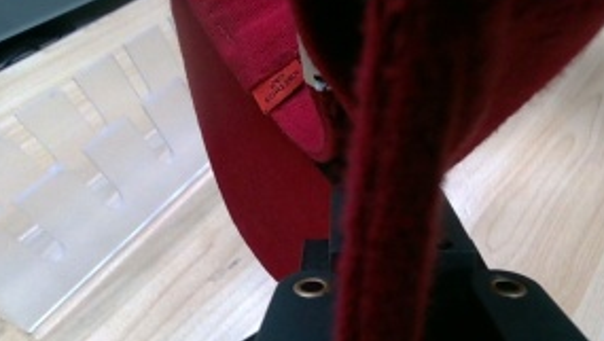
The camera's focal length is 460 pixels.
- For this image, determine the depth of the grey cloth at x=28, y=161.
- I don't see any grey cloth in this image.
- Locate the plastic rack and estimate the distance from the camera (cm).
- x=47, y=221, 23.4cm
